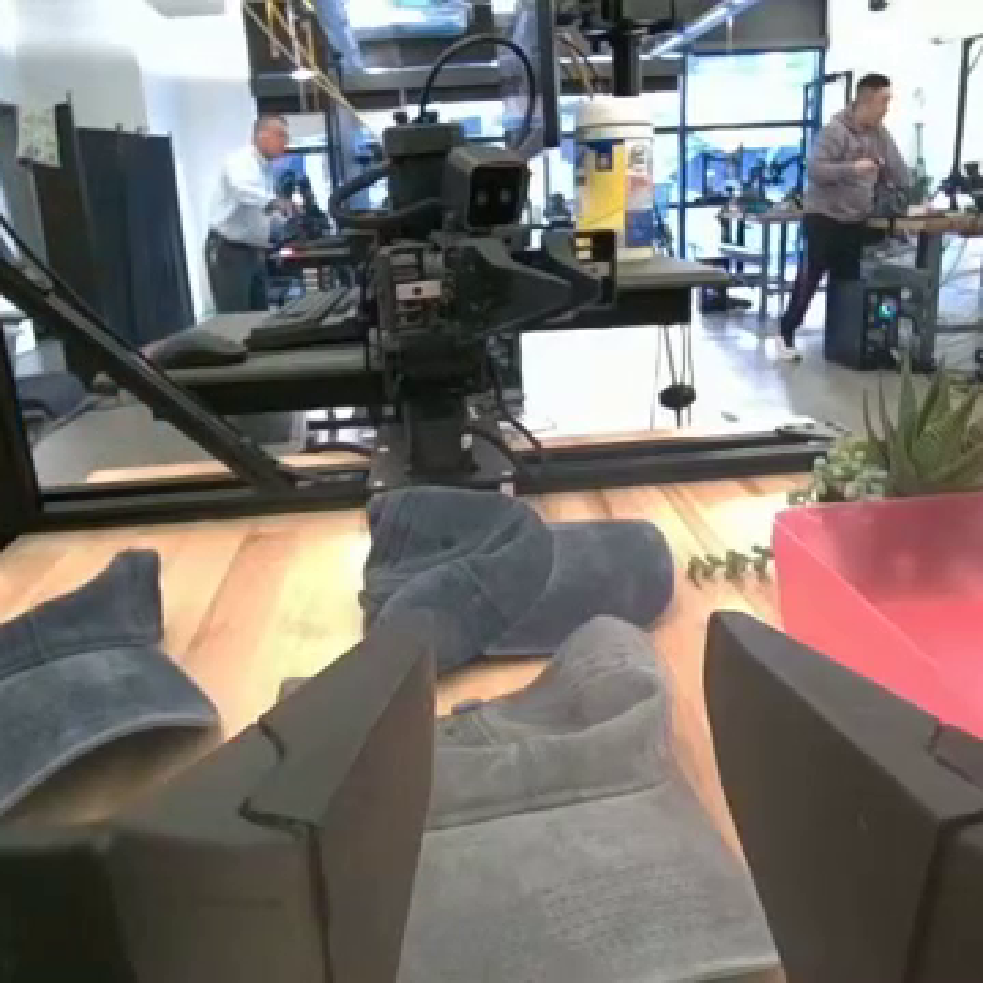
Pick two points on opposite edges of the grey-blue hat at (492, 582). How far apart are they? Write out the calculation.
True size ≈ 18.6 cm
Edges: (363, 571), (671, 599)
Size in pixels = √((671 − 363)² + (599 − 571)²) = 309 px
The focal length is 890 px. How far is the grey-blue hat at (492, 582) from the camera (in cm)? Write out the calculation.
Depth = focal length × true size ÷ size in pixels = 890 × 18.6 ÷ 309 = 53.6 cm
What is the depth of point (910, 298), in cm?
423.5
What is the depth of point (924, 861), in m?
0.062
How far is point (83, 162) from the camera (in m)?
4.380
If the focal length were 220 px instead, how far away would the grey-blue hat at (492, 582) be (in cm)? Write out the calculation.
Depth = focal length × true size ÷ size in pixels = 220 × 18.6 ÷ 309 = 13.2 cm
